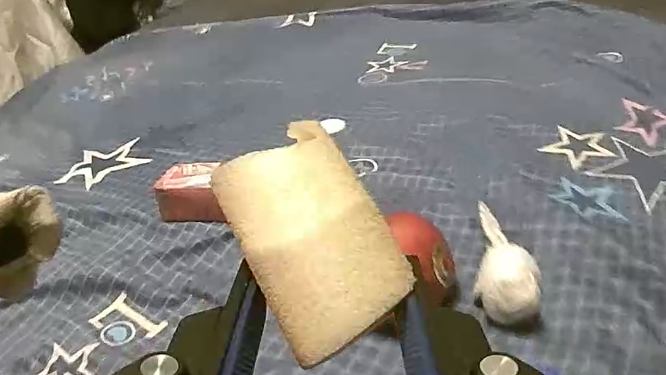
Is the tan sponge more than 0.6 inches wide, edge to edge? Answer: yes
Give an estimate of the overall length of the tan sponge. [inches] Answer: around 1.8 inches
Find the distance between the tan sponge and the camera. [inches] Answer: around 4.2 inches
